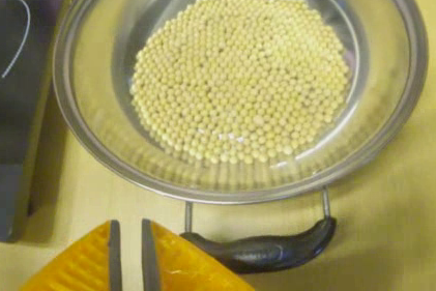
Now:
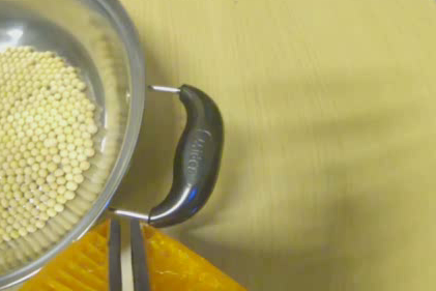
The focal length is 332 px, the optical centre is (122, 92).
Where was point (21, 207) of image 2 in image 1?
[306, 115]
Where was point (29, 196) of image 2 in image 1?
[310, 104]
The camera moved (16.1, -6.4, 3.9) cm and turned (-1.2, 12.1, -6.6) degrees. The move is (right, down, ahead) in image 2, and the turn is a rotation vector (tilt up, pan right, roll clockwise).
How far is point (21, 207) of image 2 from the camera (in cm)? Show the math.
Match in image 1: (306, 115)
Lens distortion: too large to triangulate
Depth ≈ 21.6 cm
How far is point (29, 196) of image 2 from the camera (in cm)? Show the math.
Match in image 1: (310, 104)
Lens distortion: too large to triangulate
Depth ≈ 22.1 cm
